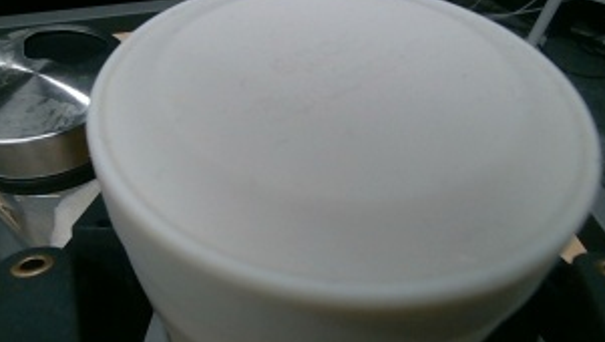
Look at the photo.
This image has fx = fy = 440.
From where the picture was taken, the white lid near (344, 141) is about 6 centimetres away.
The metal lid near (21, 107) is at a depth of 10 centimetres.
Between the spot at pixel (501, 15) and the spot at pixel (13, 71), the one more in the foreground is the spot at pixel (13, 71).
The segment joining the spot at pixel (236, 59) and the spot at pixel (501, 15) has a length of 190 centimetres.
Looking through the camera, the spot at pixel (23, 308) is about 6 centimetres away.
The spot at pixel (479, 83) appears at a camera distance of 7 centimetres.
